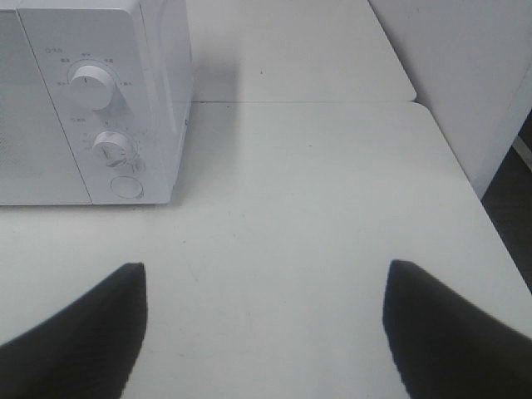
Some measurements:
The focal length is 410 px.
Along its own axes, the gripper should go toward the microwave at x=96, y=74 by 14.6 cm left and 3.0 cm up.
The side of the gripper that the button at x=126, y=187 is on is the left.
Along where the gripper points, the separation between its tips and the button at x=126, y=187 is 35.7 cm.
